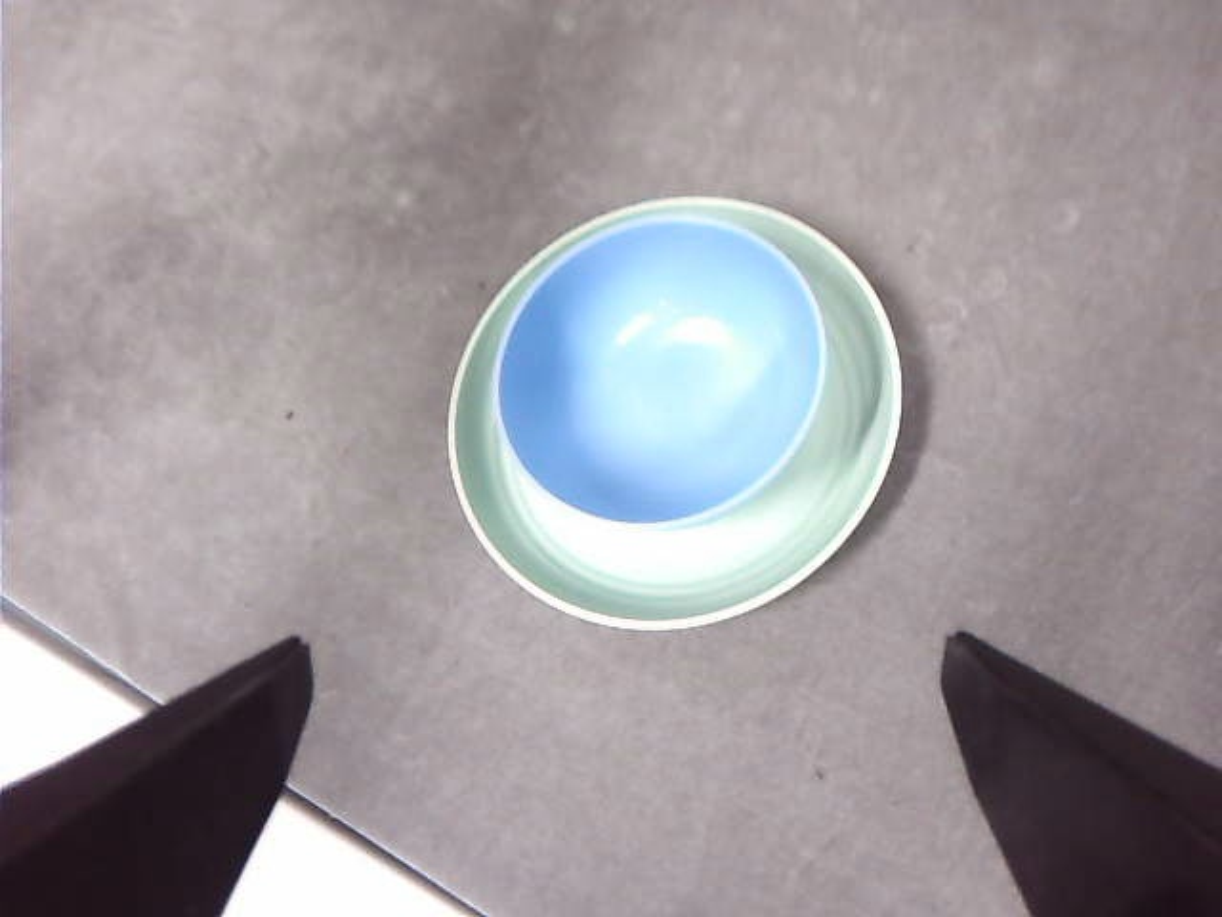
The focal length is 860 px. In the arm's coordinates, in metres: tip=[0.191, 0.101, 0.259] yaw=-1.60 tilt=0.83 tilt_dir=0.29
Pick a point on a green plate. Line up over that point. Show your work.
Green plate: at (631, 575)
Going straight down, the gripper lands at: (819, 769)
Gap right in the image: about -0.074 m
Gap up in the image: about 0.080 m
Image right, in the arm's axes = (cos(yaw), sin(yaw)) = (cos(-1.60), sin(-1.60)) = (-0.029, -1.000)
Image up, in the arm's axes = (-sin(yaw), cos(yaw)) = (1.000, -0.029)
Move = gap right * image right + gap up * image up = -0.074 * (-0.029, -1.000) + 0.080 * (1.000, -0.029) = (0.082, 0.072) m
Goal = tip + move = (0.191, 0.101) + (0.082, 0.072) = (0.273, 0.173) m
Distance to move = sqrt(0.082^2 + 0.072^2) = 0.109 m
Lined up before moving (within 0.02 m)? 0.109 >= 0.02, so no
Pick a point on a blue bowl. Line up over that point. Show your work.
Blue bowl: at (663, 369)
Going straight down, the gripper lands at: (819, 769)
Gap right in the image: about -0.057 m
Gap up in the image: about 0.176 m
Image right, in the arm's axes = (cos(yaw), sin(yaw)) = (cos(-1.60), sin(-1.60)) = (-0.029, -1.000)
Image up, in the arm's axes = (-sin(yaw), cos(yaw)) = (1.000, -0.029)
Move = gap right * image right + gap up * image up = -0.057 * (-0.029, -1.000) + 0.176 * (1.000, -0.029) = (0.178, 0.052) m
Goal = tip + move = (0.191, 0.101) + (0.178, 0.052) = (0.369, 0.153) m
Distance to move = sqrt(0.178^2 + 0.052^2) = 0.185 m
Lined up before moving (within 0.02 m)? 0.185 >= 0.02, so no
